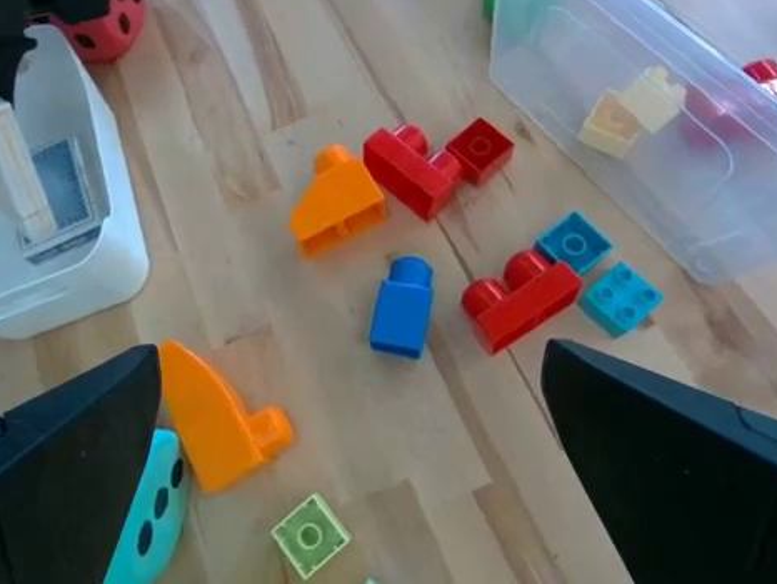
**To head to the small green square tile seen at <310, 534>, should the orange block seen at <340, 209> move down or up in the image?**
down

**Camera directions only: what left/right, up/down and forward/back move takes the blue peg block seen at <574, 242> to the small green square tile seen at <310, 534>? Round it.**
left: 16cm, down: 17cm and back: 3cm

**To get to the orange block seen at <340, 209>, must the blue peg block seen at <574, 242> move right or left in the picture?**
left

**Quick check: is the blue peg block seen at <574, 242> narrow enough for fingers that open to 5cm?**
yes

